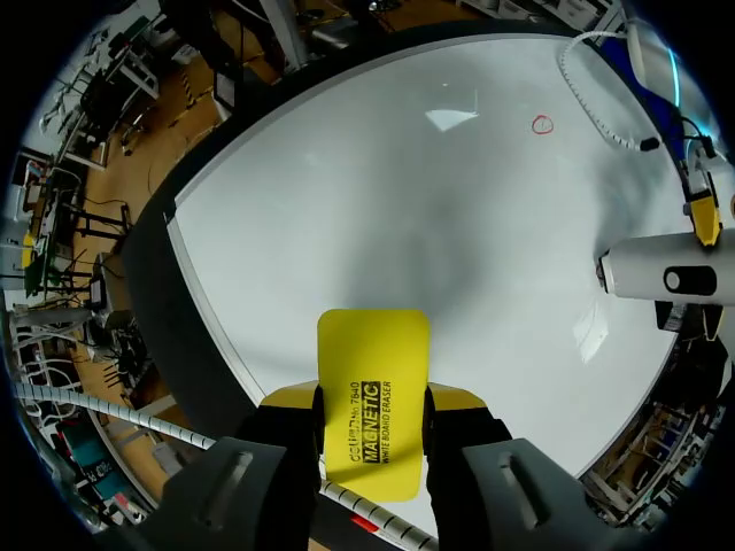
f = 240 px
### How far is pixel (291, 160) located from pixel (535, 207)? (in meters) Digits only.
0.215

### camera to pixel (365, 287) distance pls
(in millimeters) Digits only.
176

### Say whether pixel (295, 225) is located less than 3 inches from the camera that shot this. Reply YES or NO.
NO

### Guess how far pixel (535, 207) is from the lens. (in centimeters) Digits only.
16.9

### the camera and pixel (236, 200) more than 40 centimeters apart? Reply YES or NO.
NO

